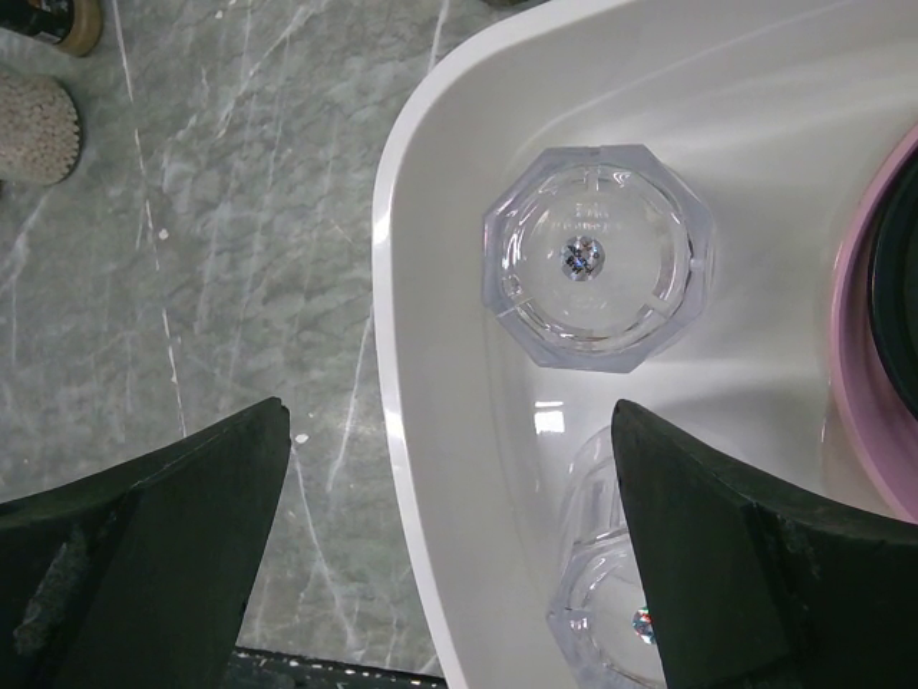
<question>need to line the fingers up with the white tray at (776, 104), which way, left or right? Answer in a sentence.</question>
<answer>From the hand's current position, the white tray at (776, 104) is to the right.</answer>
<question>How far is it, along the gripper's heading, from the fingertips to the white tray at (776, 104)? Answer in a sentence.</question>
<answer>In the pointing direction, the distance still to close between the jaws and the white tray at (776, 104) is 122 millimeters.</answer>
